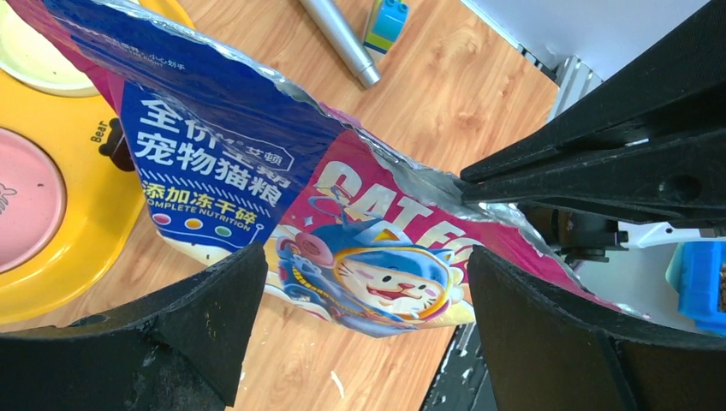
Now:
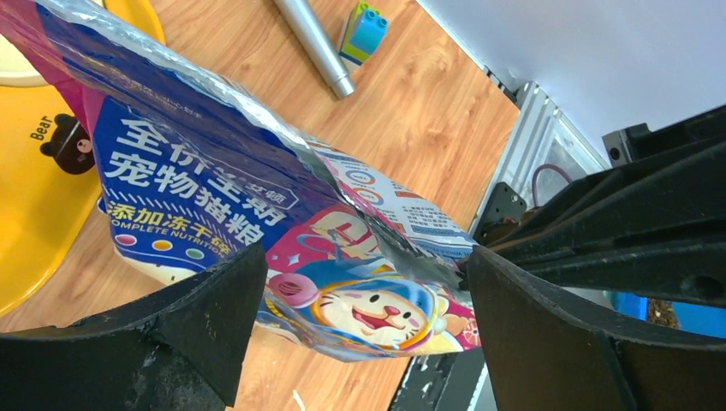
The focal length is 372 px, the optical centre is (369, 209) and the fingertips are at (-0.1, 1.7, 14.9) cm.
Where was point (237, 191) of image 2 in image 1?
[248, 160]
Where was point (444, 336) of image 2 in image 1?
[462, 305]
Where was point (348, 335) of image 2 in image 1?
[368, 305]
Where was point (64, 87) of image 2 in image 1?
[93, 75]
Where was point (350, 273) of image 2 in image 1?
[356, 240]
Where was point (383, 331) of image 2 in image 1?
[400, 301]
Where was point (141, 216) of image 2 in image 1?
[171, 194]
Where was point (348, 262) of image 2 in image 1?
[353, 227]
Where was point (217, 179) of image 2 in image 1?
[229, 151]
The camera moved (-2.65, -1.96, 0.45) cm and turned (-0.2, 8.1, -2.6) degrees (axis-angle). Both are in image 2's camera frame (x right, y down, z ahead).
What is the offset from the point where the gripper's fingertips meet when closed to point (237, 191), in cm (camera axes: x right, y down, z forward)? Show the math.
Same point in image 1: (248, 160)
Lens distortion: small
With the camera's turn undone = (248, 160) rotated by (0.2, -8.1, 2.6) degrees = (189, 149)
Parallax in x = 189 - 237 = -48 px
Pixels from centre = 189 - 369 = -180 px
Depth = (focal length * move right - pixels from centre * move ahead) / parallax = (372 * (-2.65) - (-180) * 0.45) / (-48) = (-985.8 - (-81)) / (-48) = -904.8 / (-48) = 18.8 cm
Right of the camera = (x - centre x) * depth / focal length = (237 - 369) * 18.8 / 372 = -6.7 cm
Down from the camera = (y - centre y) * depth / focal length = (191 - 209) * 18.8 / 372 = -0.9 cm
From the fingertips = (right, down, depth) - fingertips = (-6.7, -0.9, 18.8) - (-0.1, 1.7, 14.9) = (-6.6, -2.6, 3.9) cm
Would closing now pinch that exact spot? no
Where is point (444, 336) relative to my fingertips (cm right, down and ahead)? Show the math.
Same point in image 1: (462, 305)
Lens distortion: small
With the camera's turn undone = (462, 305) rotated by (0.2, -8.1, 2.6) degrees = (403, 304)
Parallax in x = 403 - 444 = -41 px
Pixels from centre = 403 - 369 = 34 px
Depth = (focal length * move right - pixels from centre * move ahead) / parallax = (372 * (-2.65) - 34 * 0.45) / (-41) = (-985.8 - 15.3) / (-41) = -1001.1 / (-41) = 24.4 cm
Right of the camera = (x - centre x) * depth / focal length = (444 - 369) * 24.4 / 372 = 4.9 cm
Down from the camera = (y - centre y) * depth / focal length = (336 - 209) * 24.4 / 372 = 8.3 cm
From the fingertips = (right, down, depth) - fingertips = (4.9, 8.3, 24.4) - (-0.1, 1.7, 14.9) = (5.0, 6.6, 9.5) cm
Would closing now pinch that exact spot? no
